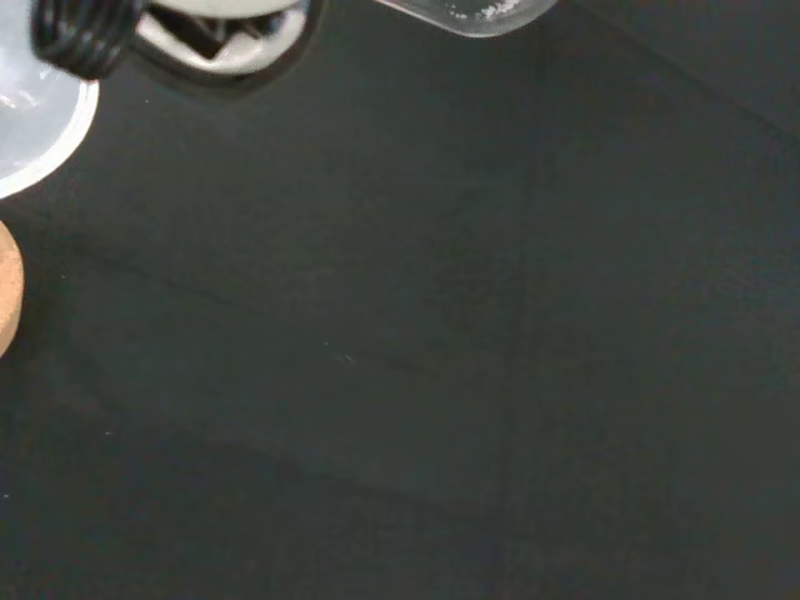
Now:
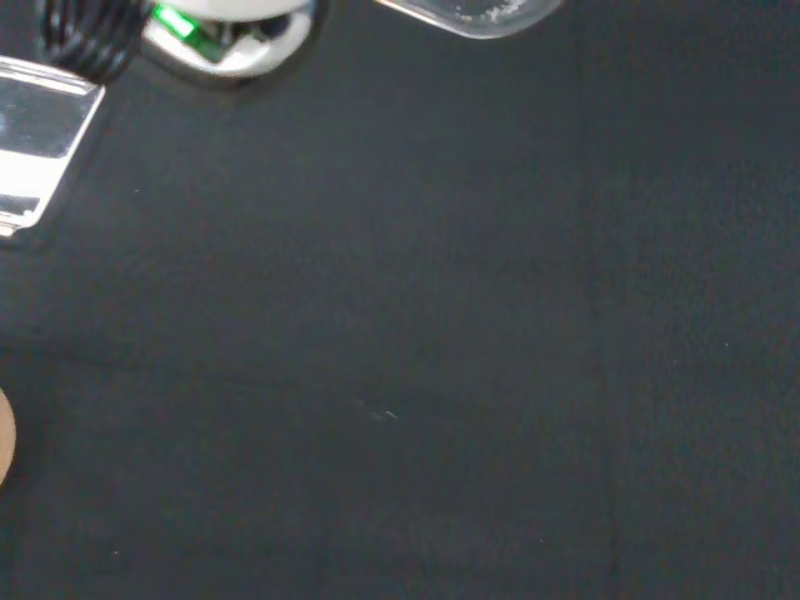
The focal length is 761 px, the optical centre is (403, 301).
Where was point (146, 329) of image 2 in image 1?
[150, 238]
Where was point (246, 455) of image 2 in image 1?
[228, 370]
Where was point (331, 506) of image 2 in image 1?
[293, 428]
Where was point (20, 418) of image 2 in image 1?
[26, 293]
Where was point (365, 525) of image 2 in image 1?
[318, 448]
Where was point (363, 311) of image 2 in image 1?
[339, 267]
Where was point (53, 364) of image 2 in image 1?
[60, 250]
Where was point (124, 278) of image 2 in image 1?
[133, 185]
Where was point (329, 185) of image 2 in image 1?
[324, 146]
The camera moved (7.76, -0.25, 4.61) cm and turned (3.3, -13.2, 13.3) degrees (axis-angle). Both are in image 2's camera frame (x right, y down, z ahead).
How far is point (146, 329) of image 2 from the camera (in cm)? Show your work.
Match in image 1: (150, 238)
Lens distortion: small
With the camera's turn undone = (150, 238) rotated by (-3.3, 13.2, -13.3) degrees = (330, 321)
Parallax in x = 330 - 146 = 184 px
Pixels from centre = 330 - 403 = -73 px
Depth = (focal length · move right - pixels from centre · move ahead) / parallax = (761 · 7.76 - (-73) · 4.61) / 184 = (5905.36 - (-336.53)) / 184 = 6241.89 / 184 = 33.9 cm
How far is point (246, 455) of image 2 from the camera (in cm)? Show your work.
Match in image 1: (228, 370)
Lens distortion: small
With the camera's turn undone = (228, 370) rotated by (-3.3, 13.2, -13.3) degrees = (429, 430)
Parallax in x = 429 - 246 = 183 px
Pixels from centre = 429 - 403 = 26 px
Depth = (focal length · move right - pixels from centre · move ahead) / parallax = (761 · 7.76 - 26 · 4.61) / 183 = (5905.36 - 119.86) / 183 = 5785.5 / 183 = 31.6 cm
